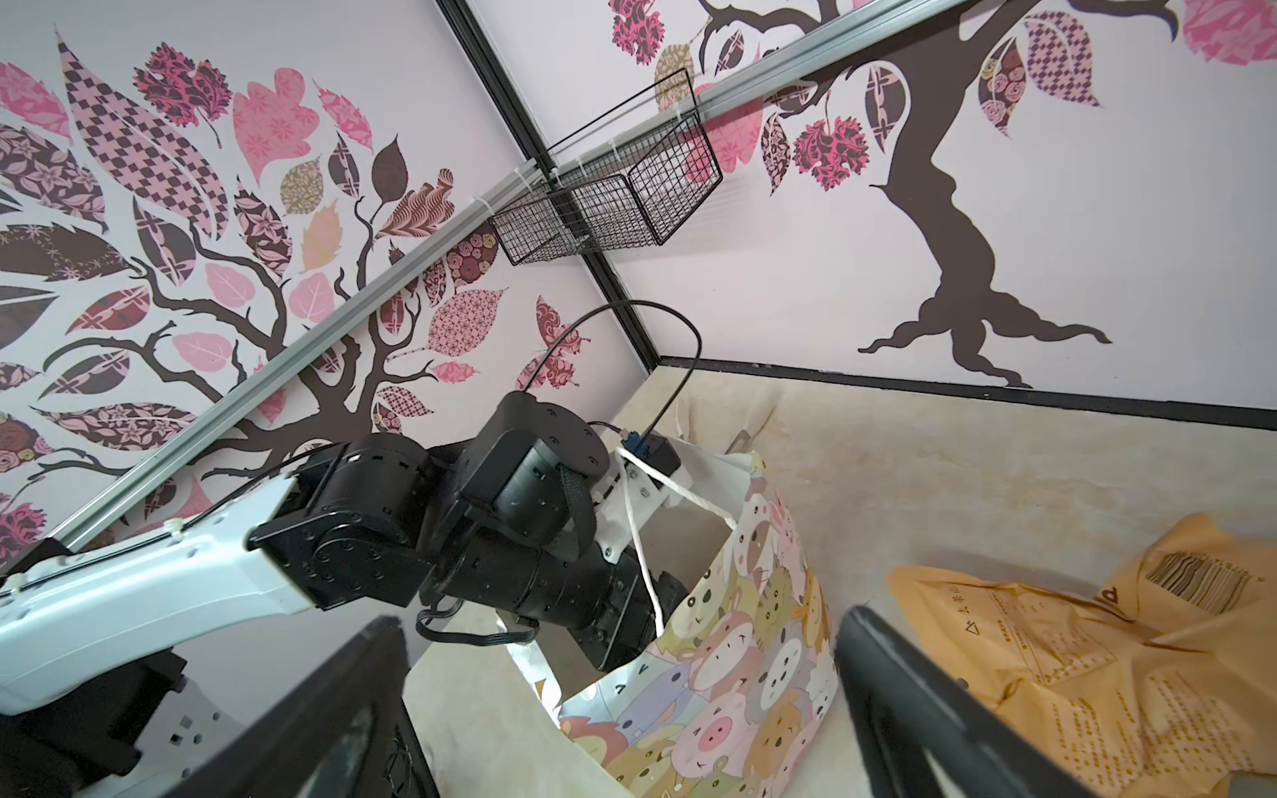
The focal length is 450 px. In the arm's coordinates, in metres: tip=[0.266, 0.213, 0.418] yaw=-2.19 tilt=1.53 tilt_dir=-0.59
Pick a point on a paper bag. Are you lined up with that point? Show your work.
Paper bag: at (1133, 679)
Spot straight below the gripper: below the image
Offset right in the image ≈ 0.197 m
Offset up in the image ≈ 0.101 m
Image right, in the arm's axes = (cos(yaw), sin(yaw)) = (cos(-2.19), sin(-2.19)) = (-0.580, -0.814)
Image up, in the arm's axes = (-sin(yaw), cos(yaw)) = (0.814, -0.580)
Move = offset right × image right + offset up × image up = 0.197 × (-0.580, -0.814) + 0.101 × (0.814, -0.580) = (-0.032, -0.219) m
Goal = tip + move = (0.266, 0.213) + (-0.032, -0.219) = (0.234, -0.006) m
Length of the move = √((-0.032)² + (-0.219)²) = 0.221 m
Lined up (within 0.02 m)? 0.221 ≥ 0.02, so no
